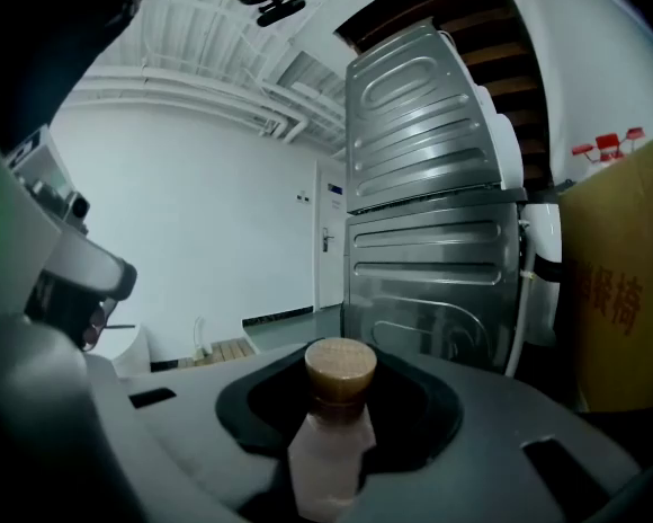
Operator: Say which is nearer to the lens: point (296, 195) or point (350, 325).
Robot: point (350, 325)
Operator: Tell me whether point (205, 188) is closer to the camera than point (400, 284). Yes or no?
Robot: no
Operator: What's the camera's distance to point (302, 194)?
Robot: ~6.9ft
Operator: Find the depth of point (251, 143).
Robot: ~5.5ft
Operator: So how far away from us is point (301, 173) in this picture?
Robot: ~6.9ft
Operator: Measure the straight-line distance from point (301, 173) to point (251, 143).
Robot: ~2.3ft
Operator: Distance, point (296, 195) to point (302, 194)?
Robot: ~0.3ft
